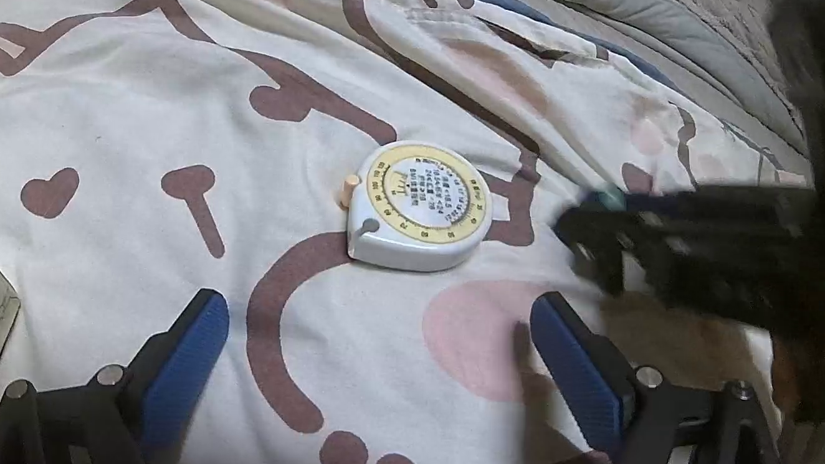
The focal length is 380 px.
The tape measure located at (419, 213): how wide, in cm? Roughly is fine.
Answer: 5 cm
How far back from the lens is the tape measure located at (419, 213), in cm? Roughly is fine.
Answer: 13 cm
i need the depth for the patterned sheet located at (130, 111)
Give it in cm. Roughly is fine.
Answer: 14 cm
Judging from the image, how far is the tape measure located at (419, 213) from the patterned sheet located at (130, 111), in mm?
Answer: 126 mm
